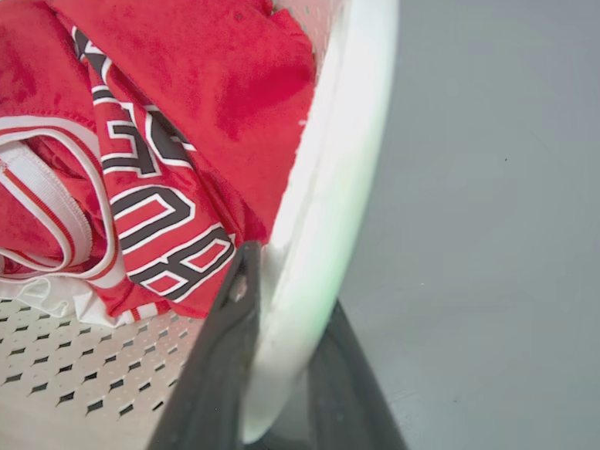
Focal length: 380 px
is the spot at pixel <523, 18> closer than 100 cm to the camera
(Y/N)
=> Y
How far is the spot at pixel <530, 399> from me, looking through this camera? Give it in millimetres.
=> Depth: 373 mm.
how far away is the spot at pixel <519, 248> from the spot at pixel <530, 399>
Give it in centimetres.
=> Just about 14.4 cm.
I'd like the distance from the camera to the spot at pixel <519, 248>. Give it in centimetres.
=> Depth: 39.1 cm.
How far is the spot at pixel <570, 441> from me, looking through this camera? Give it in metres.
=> It's about 0.367 m away.
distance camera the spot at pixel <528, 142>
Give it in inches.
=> About 15.6 in.
